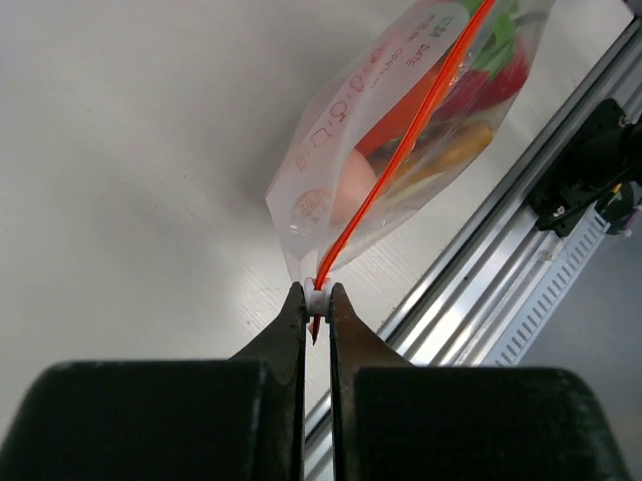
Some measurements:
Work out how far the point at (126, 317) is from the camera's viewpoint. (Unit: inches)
12.4 inches.
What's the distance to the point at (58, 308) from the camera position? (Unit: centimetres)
29.9 centimetres.
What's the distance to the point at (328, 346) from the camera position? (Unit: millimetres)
88 millimetres.
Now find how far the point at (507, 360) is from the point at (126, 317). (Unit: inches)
15.2 inches.
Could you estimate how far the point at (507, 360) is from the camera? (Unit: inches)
16.8 inches.
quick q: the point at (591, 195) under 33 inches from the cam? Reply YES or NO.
YES.
